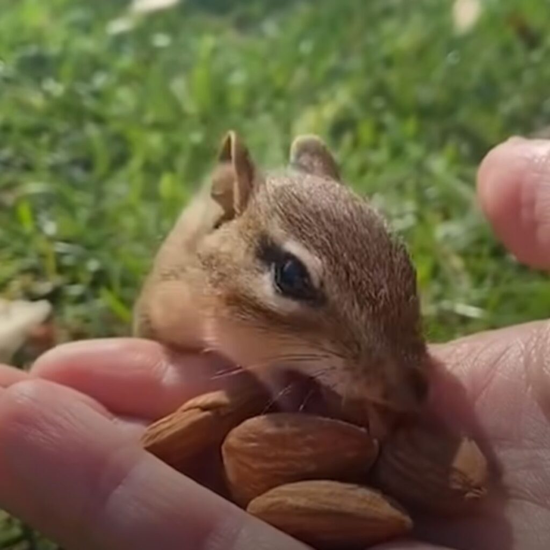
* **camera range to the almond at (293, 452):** 0.297 m
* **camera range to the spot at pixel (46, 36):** 0.429 m
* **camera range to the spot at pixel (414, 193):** 0.419 m
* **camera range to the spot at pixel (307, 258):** 0.296 m
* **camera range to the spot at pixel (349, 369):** 0.291 m
